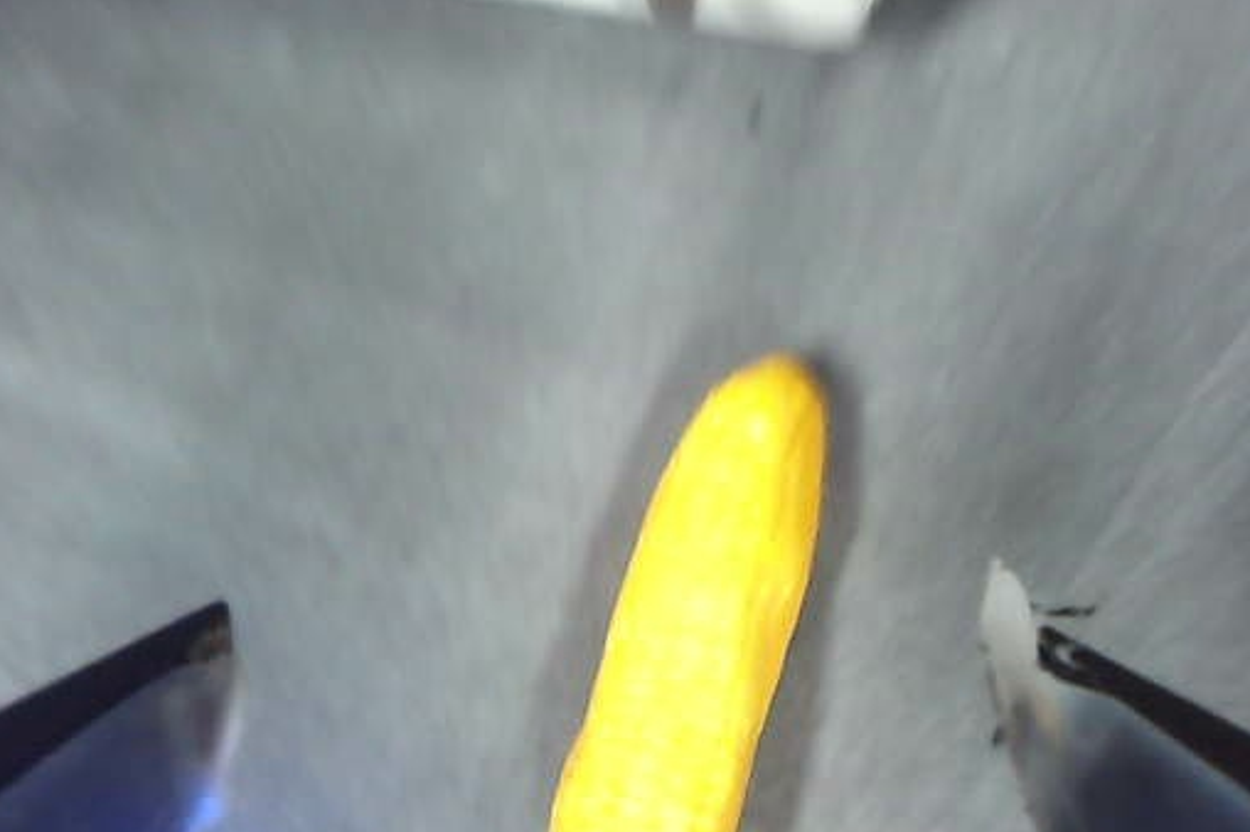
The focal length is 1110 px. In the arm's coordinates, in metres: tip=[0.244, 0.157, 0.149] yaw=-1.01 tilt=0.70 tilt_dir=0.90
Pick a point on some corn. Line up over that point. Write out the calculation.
Corn: at (702, 648)
Spot straight below the gripper: (760, 680)
Gap right in the picture ≈ -0.012 m
Gap up in the picture ≈ 0.006 m
Picture right, in the arm's axes = (cos(yaw), sin(yaw)) = (cos(-1.01), sin(-1.01)) = (0.532, -0.847)
Picture up, in the arm's axes = (-sin(yaw), cos(yaw)) = (0.847, 0.532)
Move = gap right × picture right + gap up × picture up = -0.012 × (0.532, -0.847) + 0.006 × (0.847, 0.532) = (-0.001, 0.013) m
New position = tip + move = (0.244, 0.157) + (-0.001, 0.013) = (0.243, 0.170) m
Distance to move = √((-0.001)² + 0.013²) = 0.013 m
Already lined up (within 0.02 m)? 0.013 < 0.02, so yes
